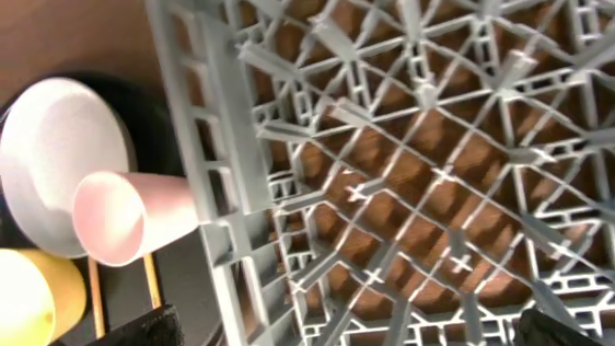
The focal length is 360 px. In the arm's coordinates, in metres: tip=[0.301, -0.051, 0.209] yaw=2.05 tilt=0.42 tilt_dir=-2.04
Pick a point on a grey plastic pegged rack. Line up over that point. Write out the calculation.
Grey plastic pegged rack: pixel (473, 119)
Where the gripper would land: (412, 216)
Error right in the image ≈ 0.046 m
Error up in the image ≈ 0.080 m
Image right, in the arm's axes = (cos(yaw), sin(yaw)) = (cos(2.05), sin(2.05)) = (-0.461, 0.887)
Image up, in the arm's axes = (-sin(yaw), cos(yaw)) = (-0.887, -0.461)
Move = error right * image right + error up * image up = 0.046 * (-0.461, 0.887) + 0.080 * (-0.887, -0.461) = (-0.092, 0.004) m
Goal = tip + move = (0.301, -0.051) + (-0.092, 0.004) = (0.209, -0.047) m
Distance to move = sqrt((-0.092)^2 + 0.004^2) = 0.092 m
Lined up before moving (within 0.02 m)? 0.092 >= 0.02, so no
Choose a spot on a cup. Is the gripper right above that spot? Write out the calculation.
Cup: pixel (47, 278)
Where the gripper would land: (412, 216)
Error right in the image ≈ -0.375 m
Error up in the image ≈ -0.078 m
Image right, in the arm's axes = (cos(yaw), sin(yaw)) = (cos(2.05), sin(2.05)) = (-0.461, 0.887)
Image up, in the arm's axes = (-sin(yaw), cos(yaw)) = (-0.887, -0.461)
Move = error right * image right + error up * image up = -0.375 * (-0.461, 0.887) + (-0.078) * (-0.887, -0.461) = (0.242, -0.297) m
Goal = tip + move = (0.301, -0.051) + (0.242, -0.297) = (0.543, -0.348) m
Distance to move = sqrt(0.242^2 + (-0.297)^2) = 0.383 m
Lined up (within 0.02 m)? 0.383 >= 0.02, so no
